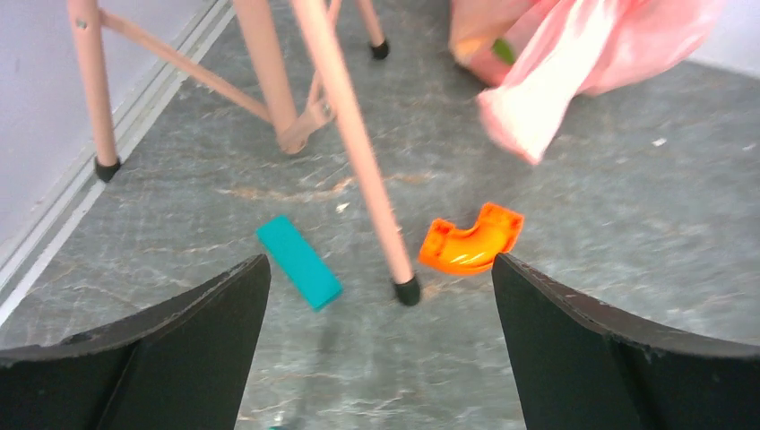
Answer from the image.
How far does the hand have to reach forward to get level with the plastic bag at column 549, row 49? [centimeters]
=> 14.5 cm
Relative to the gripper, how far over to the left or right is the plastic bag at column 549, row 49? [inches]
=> right: 4.0 in
